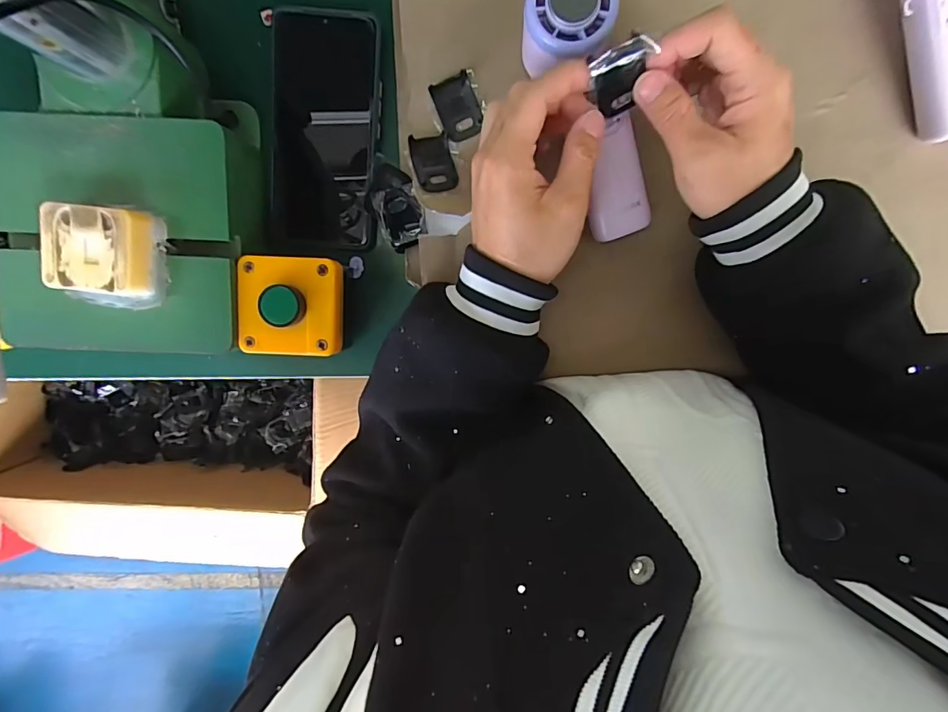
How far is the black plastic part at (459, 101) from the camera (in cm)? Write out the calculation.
Opposite edges: (449, 76), (471, 138)
Actual size ~ 4.7 cm
Apparent size = sqrt((471 - 449)**2 + (138 - 76)**2) = 66 px
Focal length ~ 470 px
Depth = focal length * actual size / apparent size = 470 * 4.7 / 66 = 33.5 cm
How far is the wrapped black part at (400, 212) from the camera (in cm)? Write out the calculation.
Opposite edges: (379, 161), (410, 247)
Actual size ~ 7.0 cm
Apparent size = sqrt((410 - 379)**2 + (247 - 161)**2) = 91 px
Depth = focal length * actual size / apparent size = 470 * 7.0 / 91 = 36.2 cm
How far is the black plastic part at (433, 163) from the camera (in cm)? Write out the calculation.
Opposite edges: (425, 137), (441, 192)
Actual size ~ 4.1 cm
Apparent size = sqrt((441 - 425)**2 + (192 - 137)**2) = 57 px
Depth = focal length * actual size / apparent size = 470 * 4.1 / 57 = 33.8 cm
